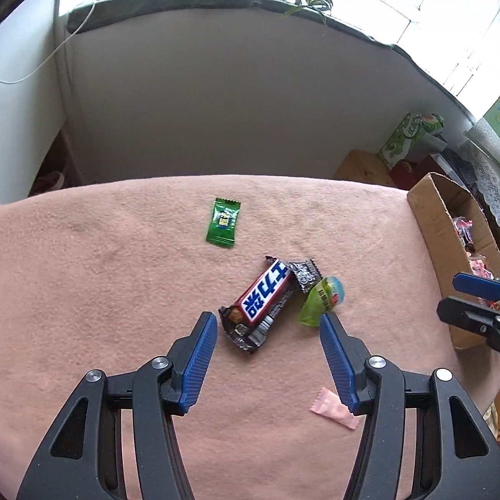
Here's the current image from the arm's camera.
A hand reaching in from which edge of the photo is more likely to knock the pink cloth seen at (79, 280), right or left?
Left
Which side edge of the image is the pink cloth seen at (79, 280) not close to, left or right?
Right
